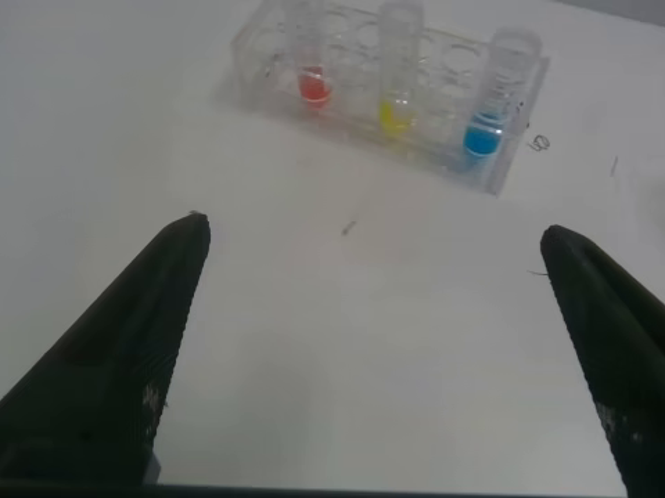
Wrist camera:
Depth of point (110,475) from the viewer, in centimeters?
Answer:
Point (110,475) sits about 7.2 centimeters away.
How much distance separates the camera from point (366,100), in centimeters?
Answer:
The depth is 39.5 centimeters.
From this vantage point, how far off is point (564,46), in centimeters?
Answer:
The depth is 43.6 centimeters.
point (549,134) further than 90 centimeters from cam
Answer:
No
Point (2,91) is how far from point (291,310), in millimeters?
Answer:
They're about 378 millimeters apart.
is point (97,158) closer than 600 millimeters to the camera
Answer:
Yes
